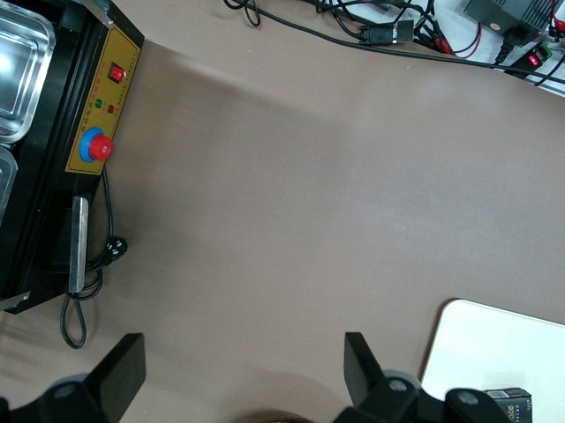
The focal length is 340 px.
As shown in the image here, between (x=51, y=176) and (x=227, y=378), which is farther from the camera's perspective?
(x=227, y=378)

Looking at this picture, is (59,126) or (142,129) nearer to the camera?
(59,126)

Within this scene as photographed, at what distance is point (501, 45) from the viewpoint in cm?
56.7

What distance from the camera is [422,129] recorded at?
57.4 centimetres

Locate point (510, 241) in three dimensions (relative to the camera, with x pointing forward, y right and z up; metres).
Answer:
(0.594, 0.394, -0.044)

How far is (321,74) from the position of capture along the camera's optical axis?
56.4 centimetres

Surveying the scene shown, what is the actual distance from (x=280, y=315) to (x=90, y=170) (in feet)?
1.236

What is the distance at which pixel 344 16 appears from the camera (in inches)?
21.88

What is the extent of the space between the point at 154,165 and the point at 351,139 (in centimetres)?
33.0

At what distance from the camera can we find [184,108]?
562mm

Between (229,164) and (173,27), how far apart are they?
0.239m

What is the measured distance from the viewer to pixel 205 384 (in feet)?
1.958

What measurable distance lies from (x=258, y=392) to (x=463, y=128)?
57.9cm

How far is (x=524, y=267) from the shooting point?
59.7 cm

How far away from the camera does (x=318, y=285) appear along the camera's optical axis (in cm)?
58.9

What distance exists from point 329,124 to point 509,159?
1.036 feet

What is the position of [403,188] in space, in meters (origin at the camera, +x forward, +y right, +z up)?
(0.581, 0.202, 0.048)

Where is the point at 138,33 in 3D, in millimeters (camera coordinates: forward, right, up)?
(516, -223, 277)

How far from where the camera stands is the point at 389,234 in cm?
58.7

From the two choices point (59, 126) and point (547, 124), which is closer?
point (59, 126)

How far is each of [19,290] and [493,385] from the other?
0.770 meters
